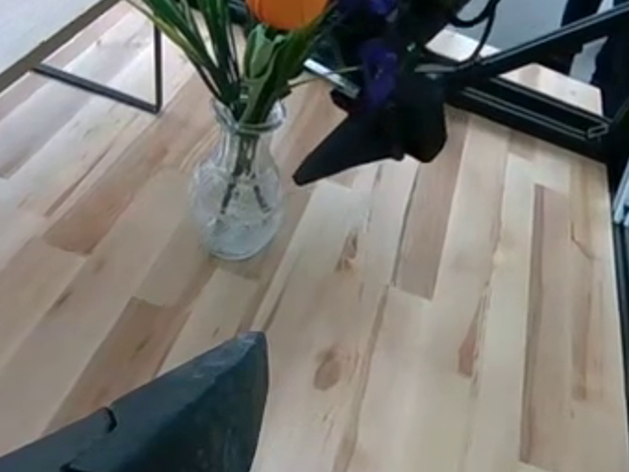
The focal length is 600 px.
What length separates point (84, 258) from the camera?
0.477m

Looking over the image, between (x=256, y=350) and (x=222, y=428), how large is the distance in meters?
0.016

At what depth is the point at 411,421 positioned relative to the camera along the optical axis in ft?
1.407

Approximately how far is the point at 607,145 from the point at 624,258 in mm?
169

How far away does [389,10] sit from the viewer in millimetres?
399

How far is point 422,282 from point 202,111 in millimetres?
278

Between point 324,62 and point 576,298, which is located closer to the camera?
point 324,62

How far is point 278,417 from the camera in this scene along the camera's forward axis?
1.360ft

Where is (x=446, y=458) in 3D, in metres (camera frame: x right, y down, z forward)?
(0.095, 0.159, 0.413)

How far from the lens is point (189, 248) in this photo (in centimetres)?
50.2

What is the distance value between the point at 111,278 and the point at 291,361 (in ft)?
0.483

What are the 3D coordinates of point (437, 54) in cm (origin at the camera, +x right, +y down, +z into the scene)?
(15.9, -23.2, 76.4)

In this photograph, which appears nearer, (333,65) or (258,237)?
(333,65)

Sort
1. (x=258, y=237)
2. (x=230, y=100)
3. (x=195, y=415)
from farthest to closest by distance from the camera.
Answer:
1. (x=258, y=237)
2. (x=230, y=100)
3. (x=195, y=415)

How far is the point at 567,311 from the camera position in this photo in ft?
1.730

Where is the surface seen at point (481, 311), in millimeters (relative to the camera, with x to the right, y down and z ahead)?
(147, 67, 510)

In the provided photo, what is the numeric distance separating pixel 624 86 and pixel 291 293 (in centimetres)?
48.4

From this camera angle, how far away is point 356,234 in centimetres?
54.6

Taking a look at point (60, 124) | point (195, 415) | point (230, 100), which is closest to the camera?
point (195, 415)

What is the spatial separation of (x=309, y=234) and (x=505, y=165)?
0.266 meters

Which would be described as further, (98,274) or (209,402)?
(98,274)

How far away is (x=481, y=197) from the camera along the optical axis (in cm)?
61.7

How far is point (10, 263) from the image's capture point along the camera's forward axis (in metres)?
0.463
